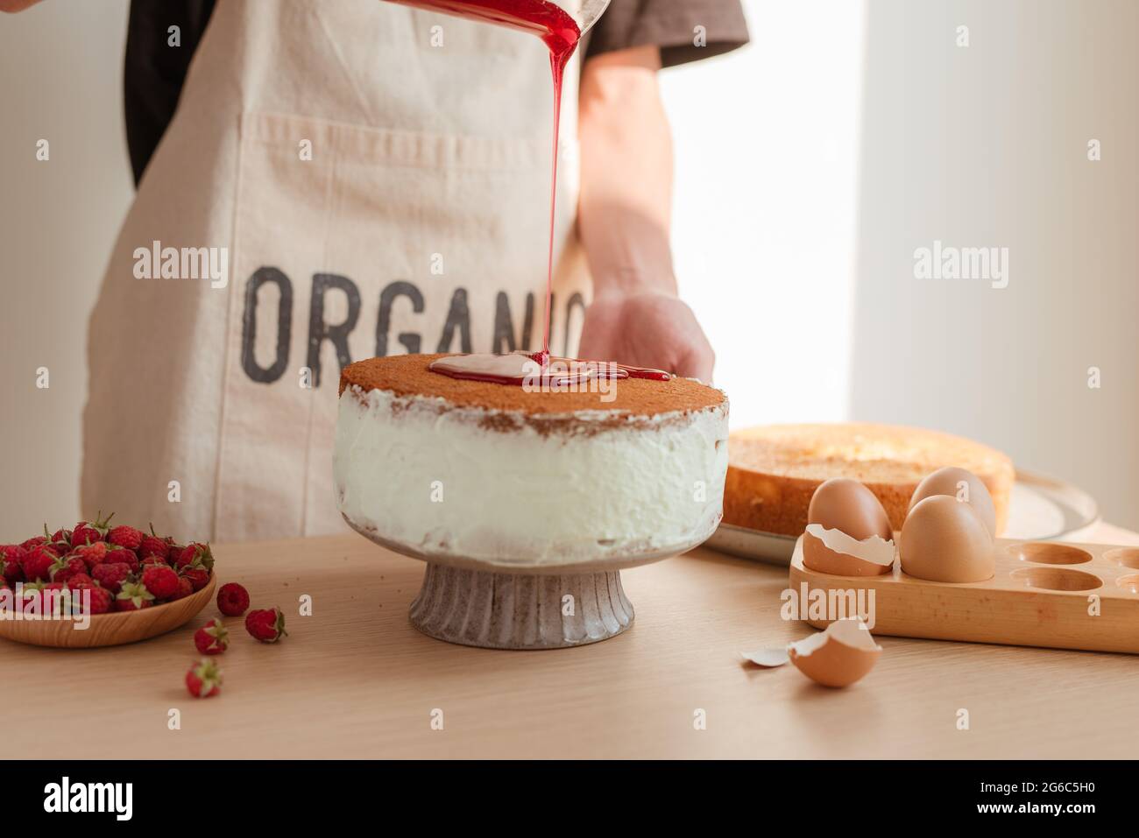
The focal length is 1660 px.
Query: Depth check: which is nearer the camera, the spot at pixel (391, 40) or the round sponge cake at (528, 465)?
Result: The round sponge cake at (528, 465).
Query: What distance is the cake stand at (522, 598) from the camera at (mm)?
Result: About 792 mm.
Query: What's the range from the camera to the spot at pixel (289, 16) (mm)?
Result: About 1043 mm.
Query: how far apart the cake stand at (522, 598) and the spot at pixel (160, 418)
In mm, please.
Result: About 352 mm.
Query: i need the depth for the spot at pixel (123, 468)
In mm, please.
Result: About 1077 mm.
Query: Camera-to-spot at pixel (160, 418) range (mm)?
Result: About 1041 mm.
Query: From the round sponge cake at (528, 465), how far is the spot at pixel (391, 40) (mm)?
Result: About 439 mm.
